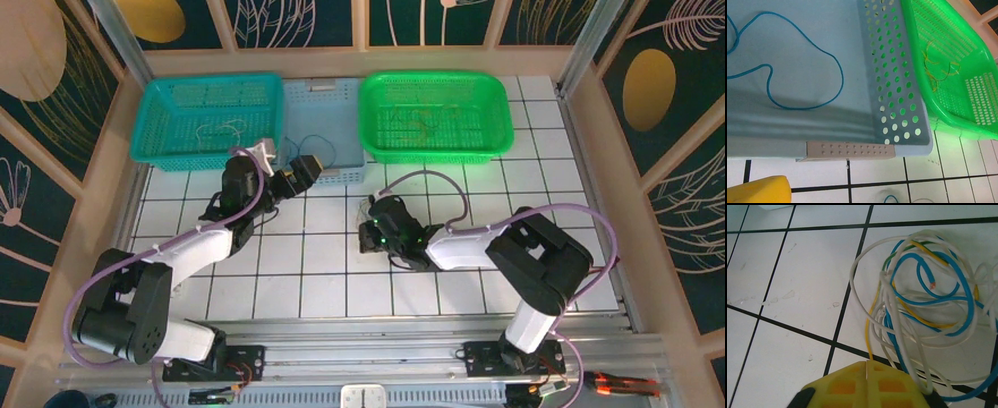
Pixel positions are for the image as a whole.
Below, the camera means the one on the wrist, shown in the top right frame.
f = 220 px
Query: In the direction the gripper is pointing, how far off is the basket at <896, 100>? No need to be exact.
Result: 18 cm
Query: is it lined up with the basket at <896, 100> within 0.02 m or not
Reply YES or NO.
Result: NO
